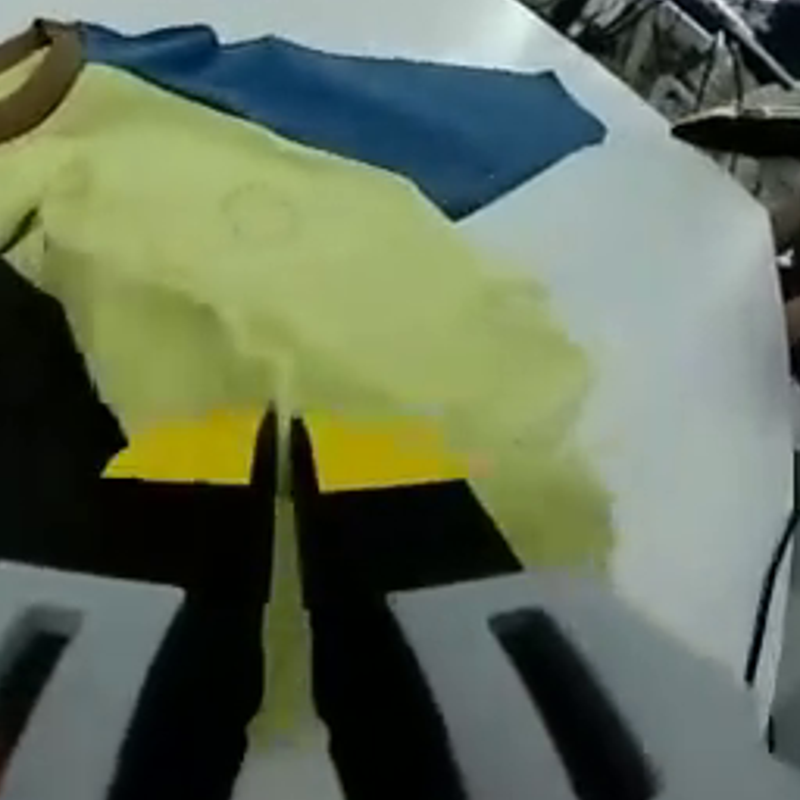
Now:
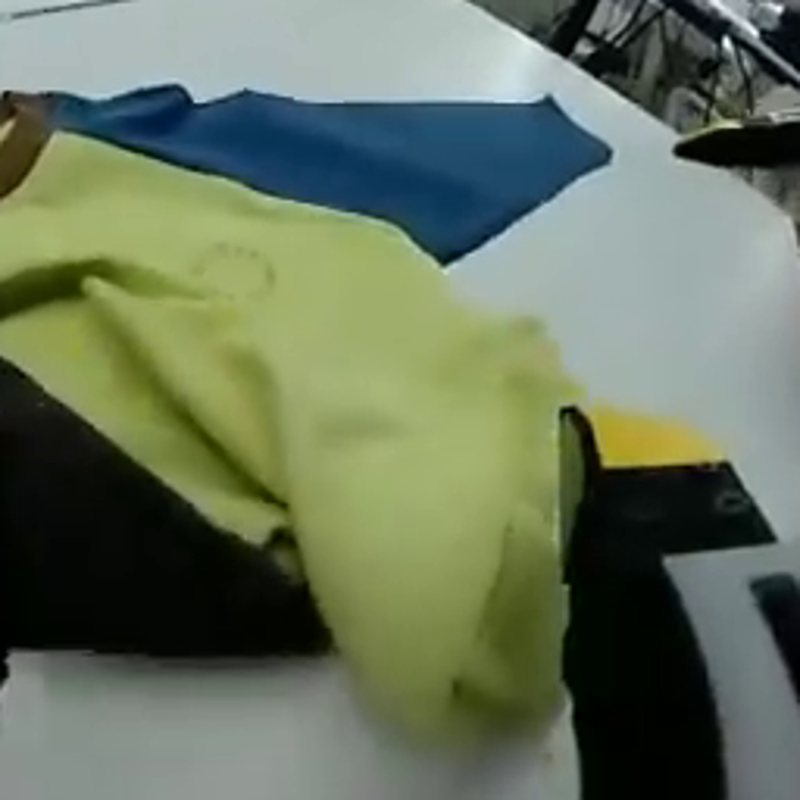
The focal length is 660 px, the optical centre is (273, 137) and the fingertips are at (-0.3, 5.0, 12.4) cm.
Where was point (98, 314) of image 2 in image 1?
[124, 248]
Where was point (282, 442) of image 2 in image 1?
[305, 388]
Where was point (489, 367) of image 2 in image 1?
[496, 325]
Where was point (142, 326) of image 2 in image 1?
[167, 263]
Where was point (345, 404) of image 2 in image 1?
[365, 354]
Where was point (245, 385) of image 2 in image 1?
[265, 331]
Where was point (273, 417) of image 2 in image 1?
[292, 367]
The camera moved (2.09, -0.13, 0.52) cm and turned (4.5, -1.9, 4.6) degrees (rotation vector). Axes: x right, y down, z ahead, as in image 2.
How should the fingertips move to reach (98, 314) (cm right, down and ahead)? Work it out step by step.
In image 1: (124, 248)
Lens distortion: too large to triangulate
Estimated depth: about 21.1 cm
Right of the camera: about -5.9 cm
Down from the camera: about 6.0 cm
Offset = (right, down, depth) - fingertips = (-5.9, 6.0, 21.1) - (-0.3, 5.0, 12.4) = (-5.6, 1.0, 8.7) cm
Between the fingers? no
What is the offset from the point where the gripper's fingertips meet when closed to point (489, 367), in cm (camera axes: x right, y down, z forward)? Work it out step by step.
In image 1: (496, 325)
Lens distortion: large, but it has little effect on this depth
Corrected for the turn = (496, 325) rotated by (-4.5, 1.9, -4.6) degrees = (544, 365)
Parallax in x = 544 - 489 = 55 px
Pixels from centre = 544 - 273 = 271 px
Depth = (focal length * move right - pixels from centre * move ahead) / parallax = (660 * 2.09 - 271 * 0.52) / 55 = (1379.4 - 140.92) / 55 = 1238.48 / 55 = 22.5 cm
Right of the camera: about 8.0 cm
Down from the camera: about 8.5 cm
Offset = (right, down, depth) - fingertips = (8.0, 8.5, 22.5) - (-0.3, 5.0, 12.4) = (8.3, 3.5, 10.1) cm
Between the fingers? no
